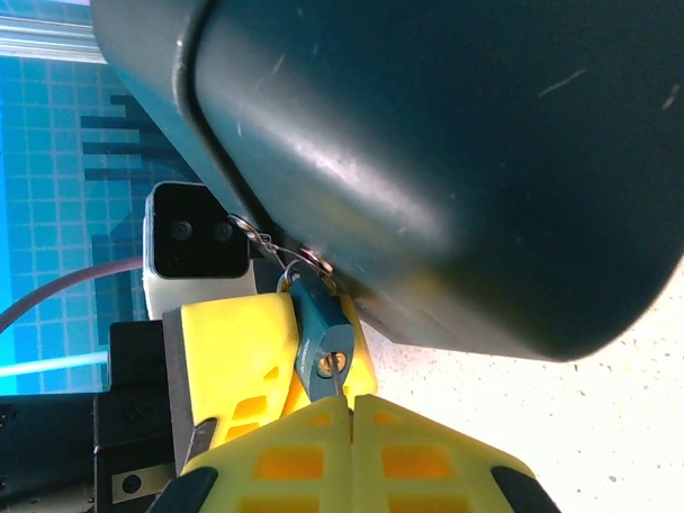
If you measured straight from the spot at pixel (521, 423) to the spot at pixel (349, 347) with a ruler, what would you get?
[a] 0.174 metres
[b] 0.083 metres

[a]

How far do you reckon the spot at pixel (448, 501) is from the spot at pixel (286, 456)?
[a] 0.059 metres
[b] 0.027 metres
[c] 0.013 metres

[b]

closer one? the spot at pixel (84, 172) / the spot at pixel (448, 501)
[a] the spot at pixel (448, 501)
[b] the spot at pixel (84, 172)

[a]

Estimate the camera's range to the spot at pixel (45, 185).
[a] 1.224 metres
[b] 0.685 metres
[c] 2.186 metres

[b]

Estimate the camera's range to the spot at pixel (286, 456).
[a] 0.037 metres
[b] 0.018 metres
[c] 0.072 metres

[c]

